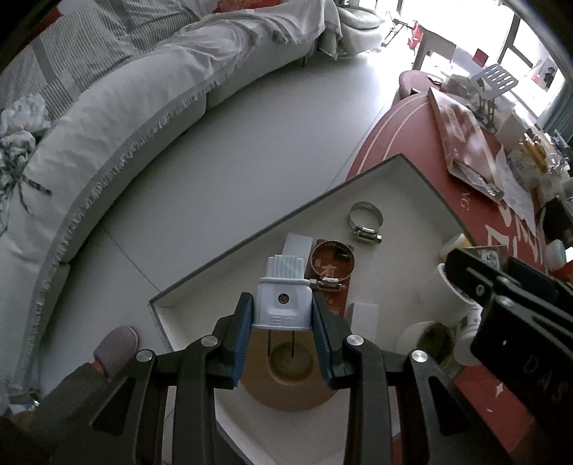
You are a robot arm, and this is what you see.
> Hooking the white tray located at <420, 221> and towing it rightward across the picture would take it which way, toward the centre or away from the centre?
away from the centre
> Which way does the white tray located at <420, 221> travel if it's shoved outward, away from the photo's middle, left or right?
right
